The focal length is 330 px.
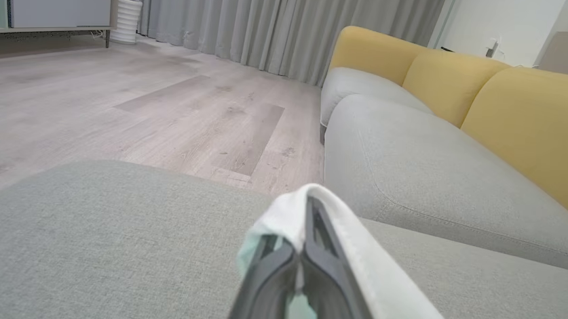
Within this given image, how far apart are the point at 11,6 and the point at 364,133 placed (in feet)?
6.176

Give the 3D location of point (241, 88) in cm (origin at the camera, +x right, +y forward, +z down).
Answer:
(-31.8, 253.9, -53.0)

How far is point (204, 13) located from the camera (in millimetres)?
3467

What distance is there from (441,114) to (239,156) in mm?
1111

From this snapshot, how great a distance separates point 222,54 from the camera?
3.587 metres

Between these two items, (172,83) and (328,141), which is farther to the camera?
(172,83)

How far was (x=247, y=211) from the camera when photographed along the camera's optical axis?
1.204ft

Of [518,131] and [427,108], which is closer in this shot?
[518,131]

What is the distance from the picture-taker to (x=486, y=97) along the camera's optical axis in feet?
4.655

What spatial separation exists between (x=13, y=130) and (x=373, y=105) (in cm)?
127.6

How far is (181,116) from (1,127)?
0.715 m

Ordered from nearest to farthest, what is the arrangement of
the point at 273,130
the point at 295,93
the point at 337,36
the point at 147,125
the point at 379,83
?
the point at 147,125 → the point at 273,130 → the point at 379,83 → the point at 295,93 → the point at 337,36

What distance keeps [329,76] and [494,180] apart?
1.728 metres

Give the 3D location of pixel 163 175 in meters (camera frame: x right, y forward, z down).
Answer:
(-0.145, 0.406, 0.020)

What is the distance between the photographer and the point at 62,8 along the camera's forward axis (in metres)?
2.035

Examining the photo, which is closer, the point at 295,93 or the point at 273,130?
the point at 273,130

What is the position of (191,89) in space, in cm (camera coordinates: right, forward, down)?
(-57.9, 214.6, -43.8)

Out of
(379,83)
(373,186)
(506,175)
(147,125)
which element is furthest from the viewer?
(379,83)

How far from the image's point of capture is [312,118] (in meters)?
2.306

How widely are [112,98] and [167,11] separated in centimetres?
221.1

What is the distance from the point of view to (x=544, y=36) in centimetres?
159.1

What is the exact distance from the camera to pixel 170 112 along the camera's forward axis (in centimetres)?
169.5

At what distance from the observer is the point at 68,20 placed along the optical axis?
6.951ft
